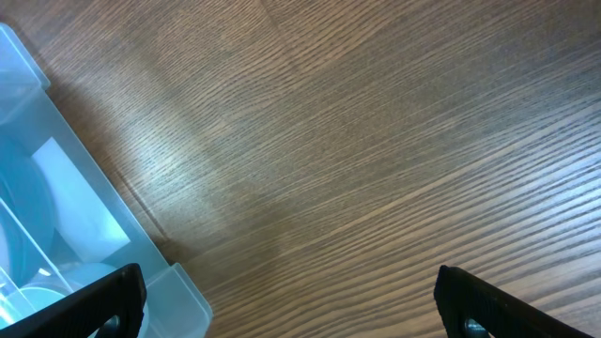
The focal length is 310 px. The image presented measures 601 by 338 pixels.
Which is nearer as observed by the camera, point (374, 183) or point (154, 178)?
point (374, 183)

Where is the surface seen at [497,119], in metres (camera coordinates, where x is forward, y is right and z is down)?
(0.221, 0.146, -0.035)

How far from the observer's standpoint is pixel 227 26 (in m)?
0.240

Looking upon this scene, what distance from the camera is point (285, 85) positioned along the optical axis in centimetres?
24.2

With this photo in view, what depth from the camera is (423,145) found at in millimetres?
234

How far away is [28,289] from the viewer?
24.6 cm

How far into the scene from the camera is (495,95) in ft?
0.715

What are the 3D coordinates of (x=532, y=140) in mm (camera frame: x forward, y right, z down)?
(220, 172, -20)

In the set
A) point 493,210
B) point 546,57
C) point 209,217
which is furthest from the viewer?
point 209,217

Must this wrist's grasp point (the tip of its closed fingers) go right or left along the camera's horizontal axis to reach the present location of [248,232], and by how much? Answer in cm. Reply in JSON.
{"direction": "left", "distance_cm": 4.5}

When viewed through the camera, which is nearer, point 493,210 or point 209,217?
point 493,210

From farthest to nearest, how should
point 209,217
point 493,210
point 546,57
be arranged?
point 209,217 → point 493,210 → point 546,57

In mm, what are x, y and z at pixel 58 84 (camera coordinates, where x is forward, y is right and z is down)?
(277, -220, -77)

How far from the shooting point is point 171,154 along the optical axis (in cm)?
27.3

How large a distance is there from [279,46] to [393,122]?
10.6 cm

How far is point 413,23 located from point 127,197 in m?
0.290

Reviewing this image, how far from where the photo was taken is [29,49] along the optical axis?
0.274 meters

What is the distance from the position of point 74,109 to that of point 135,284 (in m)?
0.264

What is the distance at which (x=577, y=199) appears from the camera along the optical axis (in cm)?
22.4

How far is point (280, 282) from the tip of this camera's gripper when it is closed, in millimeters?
202

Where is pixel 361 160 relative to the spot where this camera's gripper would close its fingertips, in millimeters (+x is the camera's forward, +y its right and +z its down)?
(150, 51, -41)

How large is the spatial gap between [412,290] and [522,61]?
7.73 inches

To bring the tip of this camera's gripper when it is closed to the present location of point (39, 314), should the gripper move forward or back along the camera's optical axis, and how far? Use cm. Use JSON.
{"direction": "back", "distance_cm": 3.3}

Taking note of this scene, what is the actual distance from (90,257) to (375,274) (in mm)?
282

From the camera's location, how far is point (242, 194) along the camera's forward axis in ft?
0.885

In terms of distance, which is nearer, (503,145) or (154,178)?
(503,145)
